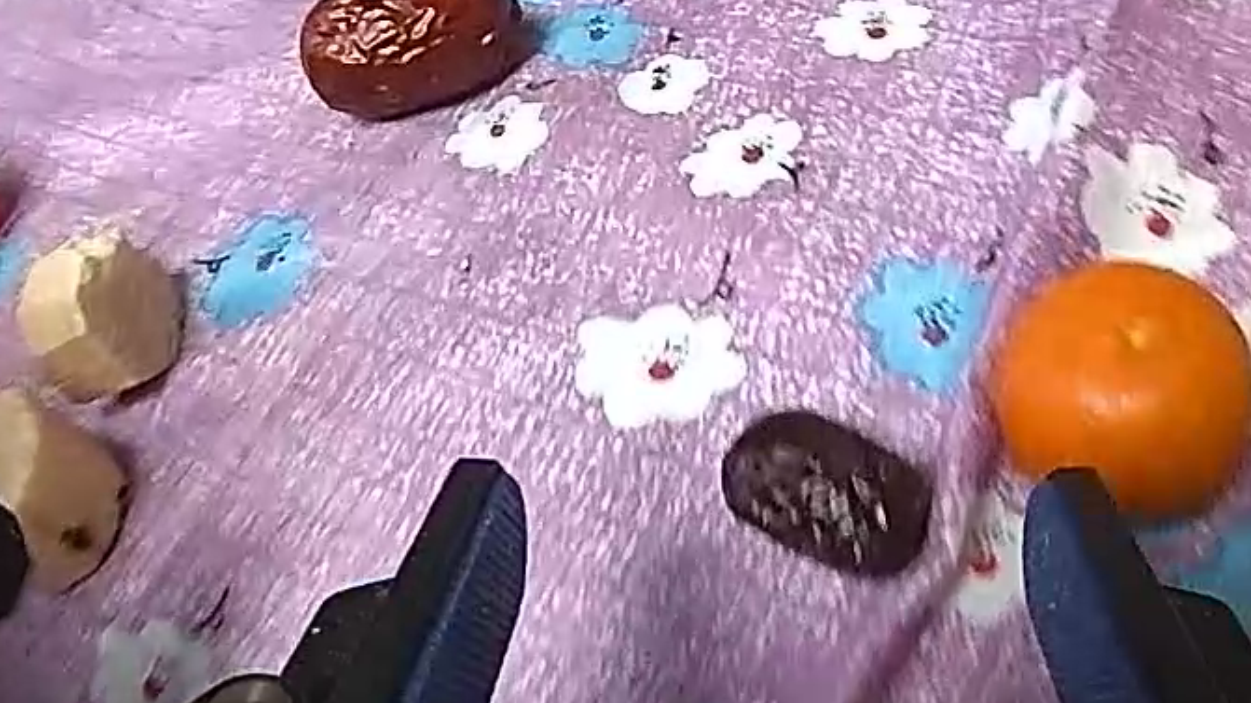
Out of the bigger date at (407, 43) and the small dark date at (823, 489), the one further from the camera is the bigger date.
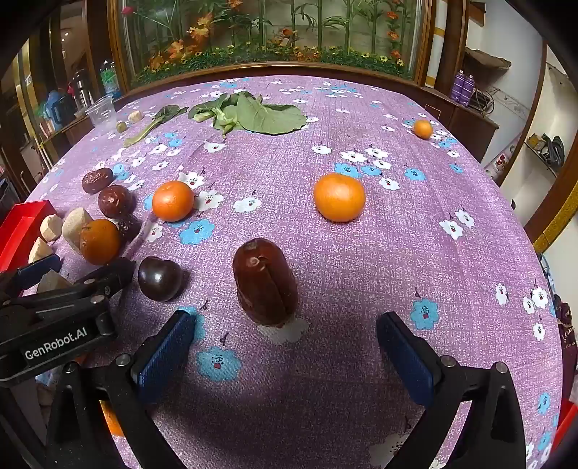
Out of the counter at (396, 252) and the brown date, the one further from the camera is the counter.
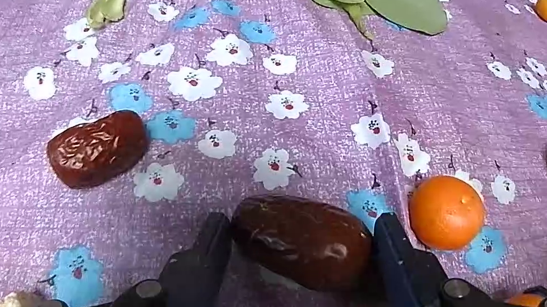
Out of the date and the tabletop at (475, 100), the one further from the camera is the tabletop.
